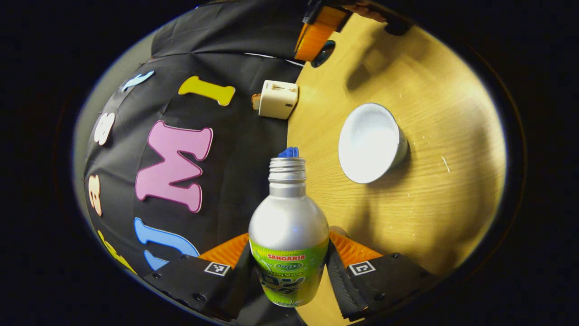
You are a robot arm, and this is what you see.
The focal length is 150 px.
* **real distance the point at (226, 142) to the point at (188, 177):** 22.7 centimeters.
* **measured depth of the point at (275, 242):** 8.1 centimeters.
* **which farther the point at (247, 114) or the point at (226, 142):** The point at (247, 114).
* **estimated depth of the point at (231, 214):** 49.1 centimeters.
